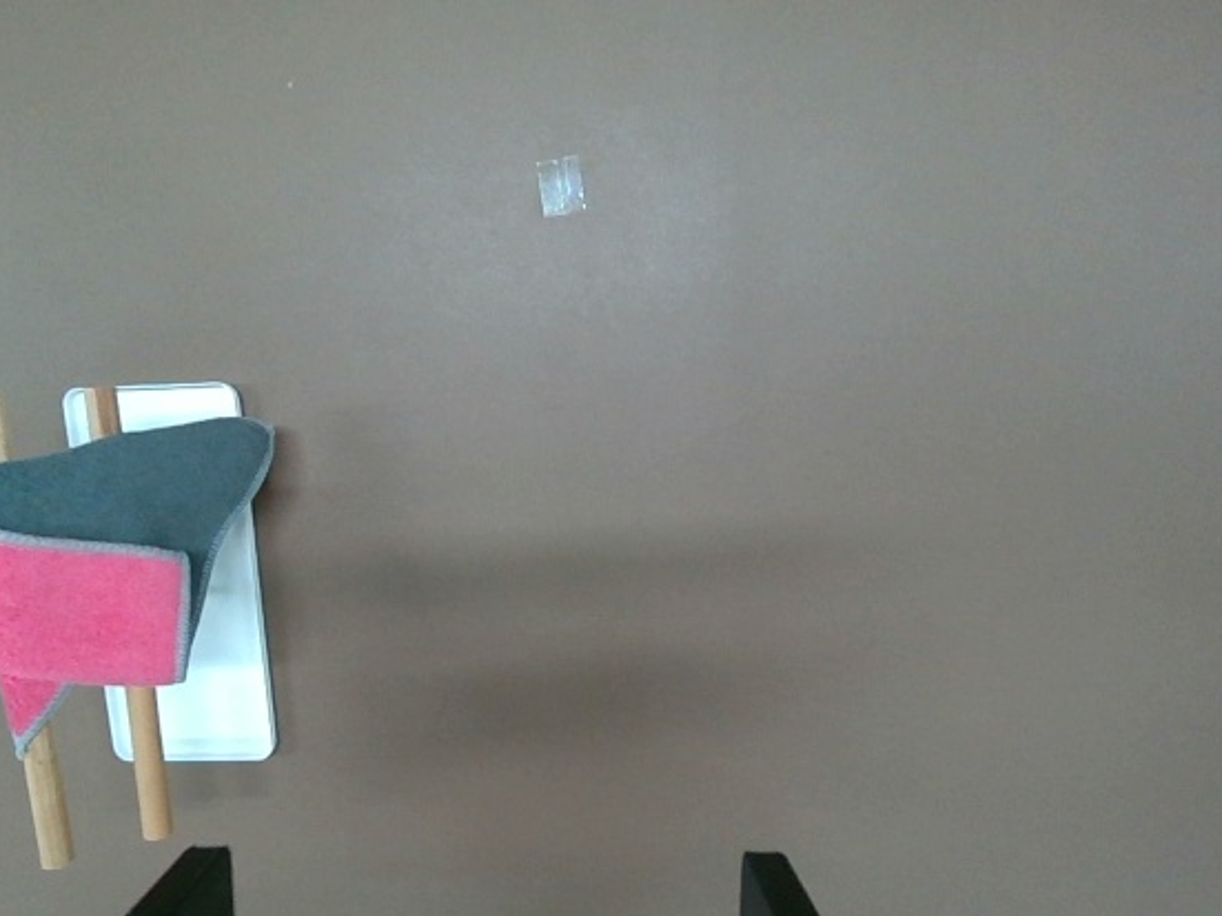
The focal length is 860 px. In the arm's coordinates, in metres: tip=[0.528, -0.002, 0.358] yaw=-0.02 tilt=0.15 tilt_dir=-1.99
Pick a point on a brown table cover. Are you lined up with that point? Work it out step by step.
Brown table cover: pixel (783, 511)
Where the gripper would land: (563, 510)
Error right in the picture ≈ 0.131 m
Error up in the picture ≈ -0.001 m
Picture right, in the arm's axes = (cos(yaw), sin(yaw)) = (cos(-0.02), sin(-0.02)) = (1.000, -0.020)
Picture up, in the arm's axes = (-sin(yaw), cos(yaw)) = (0.020, 1.000)
Move = error right × picture right + error up × picture up = 0.131 × (1.000, -0.020) + (-0.001) × (0.020, 1.000) = (0.131, -0.004) m
Target = tip + move = (0.528, -0.002) + (0.131, -0.004) = (0.659, -0.006) m
Length of the move = √(0.131² + (-0.004)²) = 0.131 m
Lined up (within 0.02 m)? 0.131 ≥ 0.02, so no
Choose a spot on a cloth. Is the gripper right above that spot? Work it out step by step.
Cloth: pixel (92, 582)
Where the gripper would land: (563, 510)
Error right in the picture ≈ -0.218 m
Error up in the picture ≈ -0.008 m
Picture right, in the arm's axes = (cos(yaw), sin(yaw)) = (cos(-0.02), sin(-0.02)) = (1.000, -0.020)
Picture up, in the arm's axes = (-sin(yaw), cos(yaw)) = (0.020, 1.000)
Move = error right × picture right + error up × picture up = -0.218 × (1.000, -0.020) + (-0.008) × (0.020, 1.000) = (-0.218, -0.004) m
Target = tip + move = (0.528, -0.002) + (-0.218, -0.004) = (0.310, -0.006) m
Length of the move = √((-0.218)² + (-0.004)²) = 0.218 m
Lined up (within 0.02 m)? 0.218 ≥ 0.02, so no
